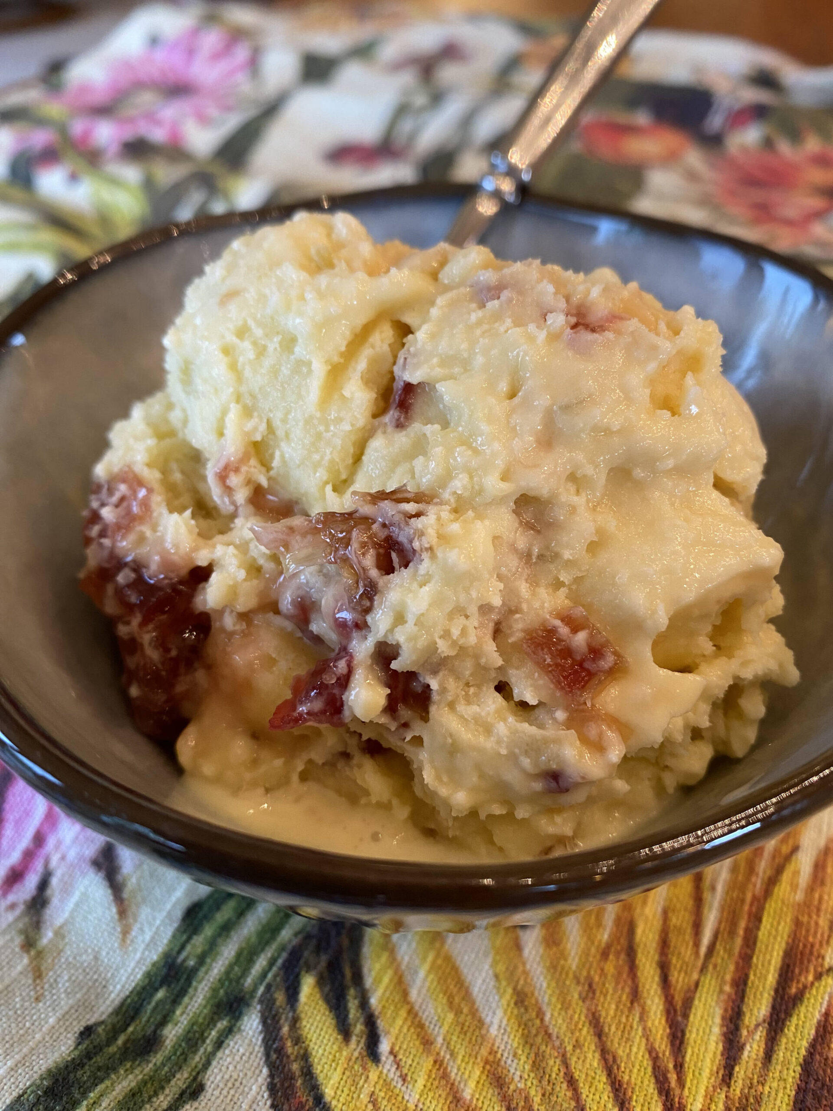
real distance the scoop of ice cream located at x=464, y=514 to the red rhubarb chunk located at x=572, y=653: 2.2 cm
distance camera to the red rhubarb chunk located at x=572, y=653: 14.9 cm
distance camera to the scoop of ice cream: 15.0 cm
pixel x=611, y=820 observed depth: 15.4 cm
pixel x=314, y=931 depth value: 15.2 cm
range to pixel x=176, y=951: 15.0 cm
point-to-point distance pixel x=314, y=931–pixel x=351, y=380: 7.3 cm
